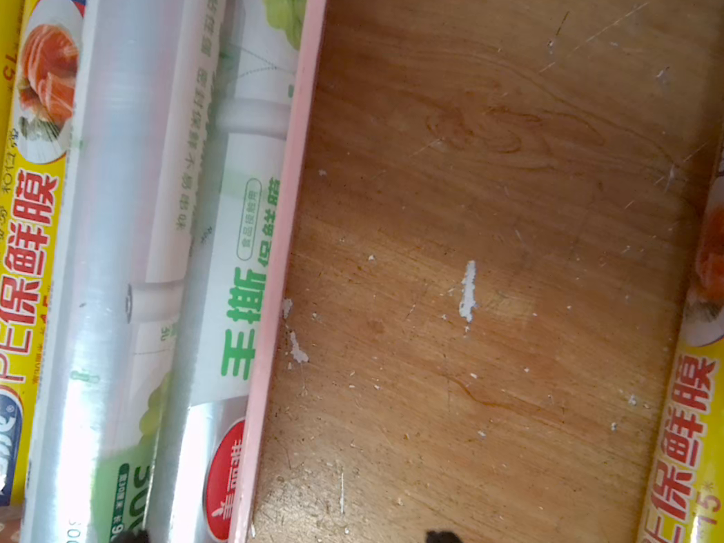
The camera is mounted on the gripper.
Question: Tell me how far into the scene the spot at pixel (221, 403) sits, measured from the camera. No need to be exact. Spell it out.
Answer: one hundred eighty-eight millimetres

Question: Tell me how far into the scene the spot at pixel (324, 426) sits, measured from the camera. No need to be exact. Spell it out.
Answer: two hundred thirty-seven millimetres

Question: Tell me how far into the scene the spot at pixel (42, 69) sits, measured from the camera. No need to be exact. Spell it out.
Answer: one hundred ninety-two millimetres

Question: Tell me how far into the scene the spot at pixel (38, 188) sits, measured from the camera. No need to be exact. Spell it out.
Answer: one hundred ninety-three millimetres

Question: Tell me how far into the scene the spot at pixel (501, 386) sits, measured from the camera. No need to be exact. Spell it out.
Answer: two hundred forty millimetres

